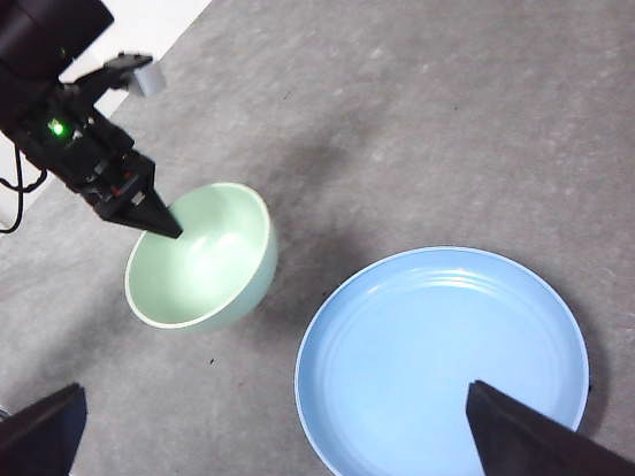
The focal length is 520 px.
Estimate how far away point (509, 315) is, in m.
0.379
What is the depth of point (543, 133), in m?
0.461
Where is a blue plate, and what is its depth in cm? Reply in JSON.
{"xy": [431, 321], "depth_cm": 40.2}
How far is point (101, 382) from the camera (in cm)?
52.3
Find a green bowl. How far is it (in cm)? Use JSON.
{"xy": [199, 281], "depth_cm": 45.9}
